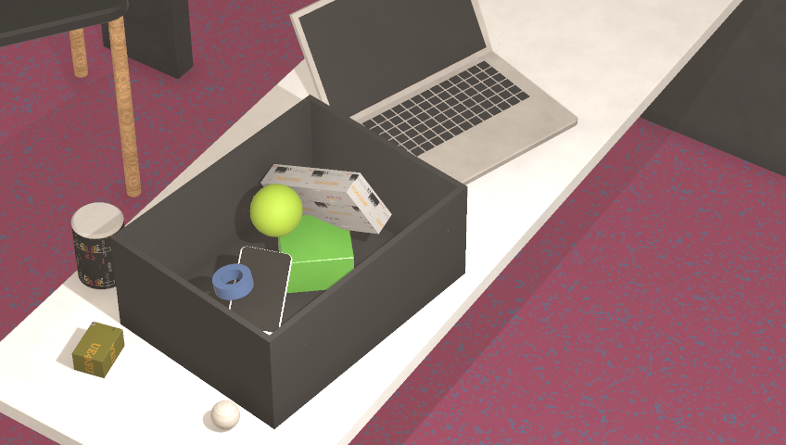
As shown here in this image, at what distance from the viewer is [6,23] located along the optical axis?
13.625 ft

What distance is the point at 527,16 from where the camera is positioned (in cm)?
383.2

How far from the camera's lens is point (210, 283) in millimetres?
3384

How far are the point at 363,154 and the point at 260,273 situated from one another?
0.246 metres

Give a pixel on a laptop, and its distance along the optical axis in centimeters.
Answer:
(426, 82), 368.9 centimeters

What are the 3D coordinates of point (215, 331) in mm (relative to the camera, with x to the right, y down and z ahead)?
(-237, 146, 3151)

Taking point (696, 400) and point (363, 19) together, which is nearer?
point (363, 19)

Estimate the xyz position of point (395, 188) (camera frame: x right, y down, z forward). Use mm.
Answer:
(3, -49, 3391)

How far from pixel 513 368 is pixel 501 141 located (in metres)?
0.700

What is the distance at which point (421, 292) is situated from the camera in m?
3.325

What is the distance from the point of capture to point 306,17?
140.30 inches

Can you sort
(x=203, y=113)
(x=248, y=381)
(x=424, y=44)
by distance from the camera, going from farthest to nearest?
(x=203, y=113)
(x=424, y=44)
(x=248, y=381)

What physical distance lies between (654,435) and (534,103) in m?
0.722

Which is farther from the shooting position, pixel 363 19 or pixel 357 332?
pixel 363 19

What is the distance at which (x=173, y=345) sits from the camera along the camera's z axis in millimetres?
3253

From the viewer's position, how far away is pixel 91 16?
13.696 feet

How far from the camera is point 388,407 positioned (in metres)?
4.109

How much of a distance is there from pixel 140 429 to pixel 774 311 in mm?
1507
